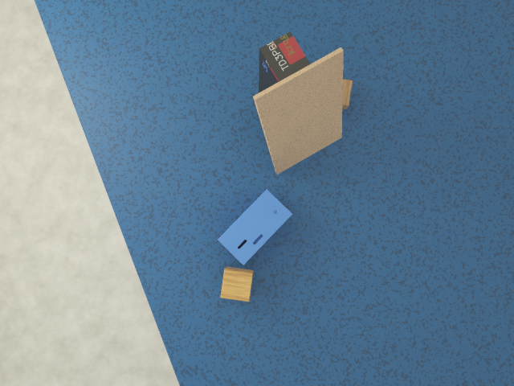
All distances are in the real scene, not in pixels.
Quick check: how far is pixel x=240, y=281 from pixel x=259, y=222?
96 mm.
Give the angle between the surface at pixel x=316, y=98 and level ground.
69 deg.
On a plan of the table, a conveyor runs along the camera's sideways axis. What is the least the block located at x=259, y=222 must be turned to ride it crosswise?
44 deg.
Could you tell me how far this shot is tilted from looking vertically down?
7 deg.
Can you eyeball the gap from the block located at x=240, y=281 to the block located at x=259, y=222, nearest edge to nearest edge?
9 mm.
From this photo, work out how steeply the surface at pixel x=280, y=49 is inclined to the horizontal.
0 deg.
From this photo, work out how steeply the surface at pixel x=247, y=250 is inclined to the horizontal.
0 deg.
